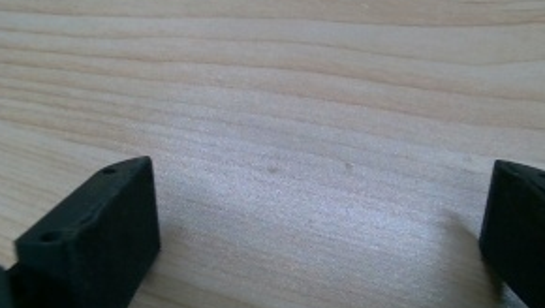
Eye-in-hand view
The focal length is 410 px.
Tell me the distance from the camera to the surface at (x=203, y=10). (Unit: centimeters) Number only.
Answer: 14
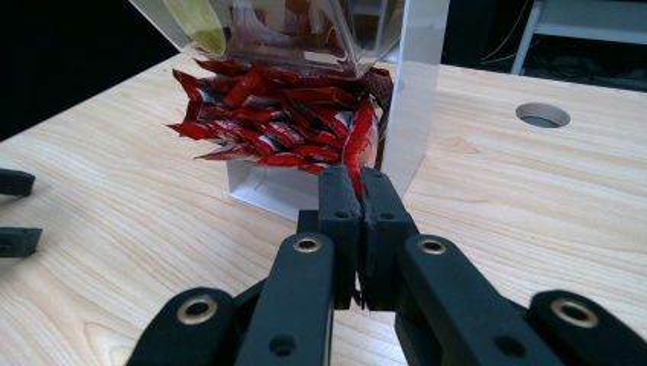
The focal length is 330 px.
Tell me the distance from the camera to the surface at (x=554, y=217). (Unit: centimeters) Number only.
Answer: 25
